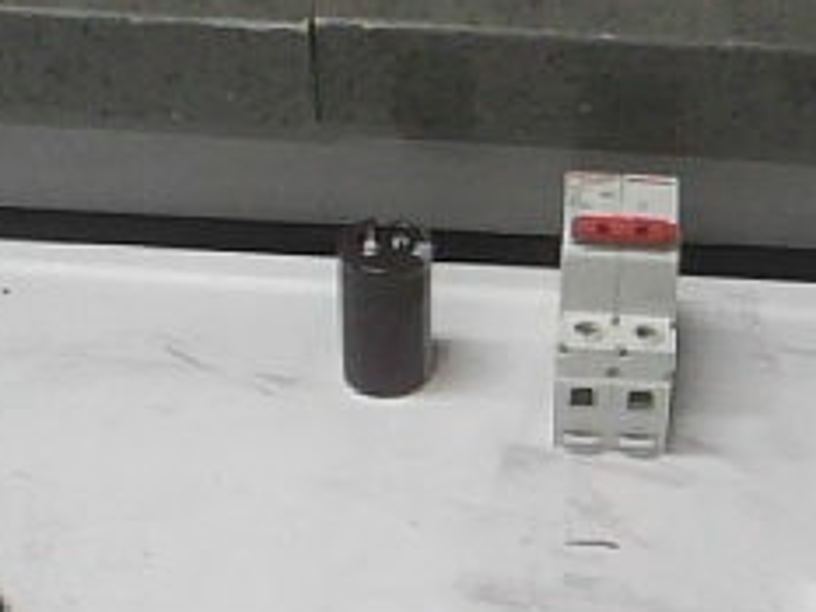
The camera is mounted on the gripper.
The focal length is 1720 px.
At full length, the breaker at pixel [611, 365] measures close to 8 cm.
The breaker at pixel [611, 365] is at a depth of 51 cm.
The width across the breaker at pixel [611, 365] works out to 3 cm.
